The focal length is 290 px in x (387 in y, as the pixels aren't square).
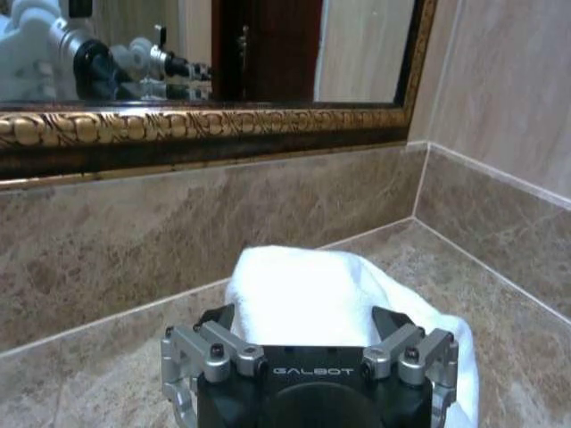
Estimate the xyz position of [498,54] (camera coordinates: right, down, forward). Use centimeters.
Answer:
(34.0, -19.8, 46.1)

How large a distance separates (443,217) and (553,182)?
6.33 inches

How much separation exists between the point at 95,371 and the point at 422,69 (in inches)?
21.08

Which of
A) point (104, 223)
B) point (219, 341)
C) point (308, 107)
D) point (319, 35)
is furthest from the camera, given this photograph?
point (319, 35)

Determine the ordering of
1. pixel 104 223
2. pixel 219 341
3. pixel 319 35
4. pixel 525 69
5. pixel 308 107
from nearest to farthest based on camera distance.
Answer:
1. pixel 219 341
2. pixel 104 223
3. pixel 308 107
4. pixel 525 69
5. pixel 319 35

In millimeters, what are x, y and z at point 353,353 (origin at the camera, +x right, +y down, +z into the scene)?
(31, 47, 134)

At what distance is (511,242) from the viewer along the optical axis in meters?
0.46

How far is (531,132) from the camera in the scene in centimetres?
43.6

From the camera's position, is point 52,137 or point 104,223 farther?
point 104,223

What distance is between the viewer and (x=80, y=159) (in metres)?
0.26

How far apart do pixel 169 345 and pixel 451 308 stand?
39.2cm

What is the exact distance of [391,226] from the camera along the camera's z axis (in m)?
0.56

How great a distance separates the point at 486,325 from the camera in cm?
38.6

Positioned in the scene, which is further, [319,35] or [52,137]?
[319,35]

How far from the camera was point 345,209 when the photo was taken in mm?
480

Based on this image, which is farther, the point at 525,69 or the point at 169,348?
the point at 525,69

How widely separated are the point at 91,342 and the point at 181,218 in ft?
0.42

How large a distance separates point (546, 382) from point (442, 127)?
342 mm

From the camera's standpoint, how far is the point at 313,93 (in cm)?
81.1

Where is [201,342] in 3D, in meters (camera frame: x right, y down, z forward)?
(-0.039, 0.042, 0.132)

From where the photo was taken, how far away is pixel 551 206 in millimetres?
412

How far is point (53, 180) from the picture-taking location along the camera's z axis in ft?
0.84

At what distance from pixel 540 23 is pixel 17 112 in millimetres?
627
